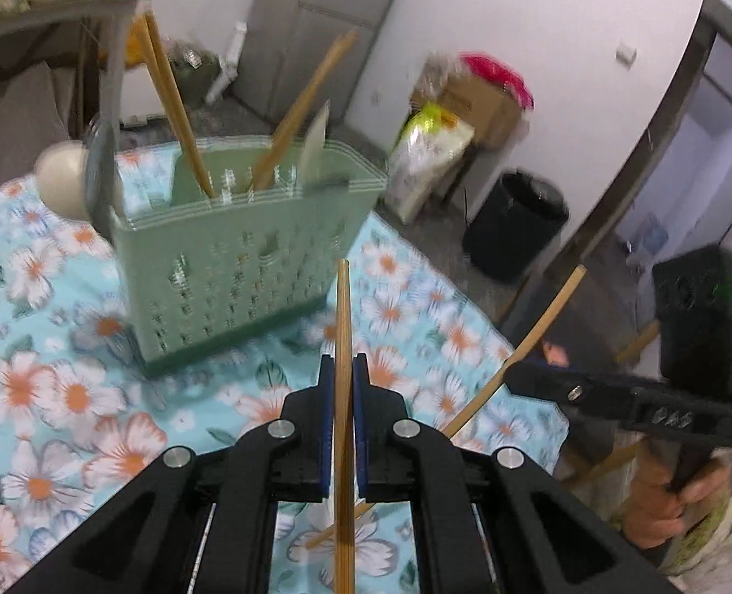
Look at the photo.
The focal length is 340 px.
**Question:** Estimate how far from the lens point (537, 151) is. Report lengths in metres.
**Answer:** Around 1.470 m

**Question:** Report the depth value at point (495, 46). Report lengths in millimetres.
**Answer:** Around 1349 mm

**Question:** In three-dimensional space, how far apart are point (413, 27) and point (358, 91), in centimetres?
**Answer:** Around 61.5 cm

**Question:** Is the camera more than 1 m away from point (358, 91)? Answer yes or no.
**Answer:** Yes

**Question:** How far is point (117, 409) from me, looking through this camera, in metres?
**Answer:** Around 0.164 m

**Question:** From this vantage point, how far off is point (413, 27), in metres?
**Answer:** Around 1.581 m

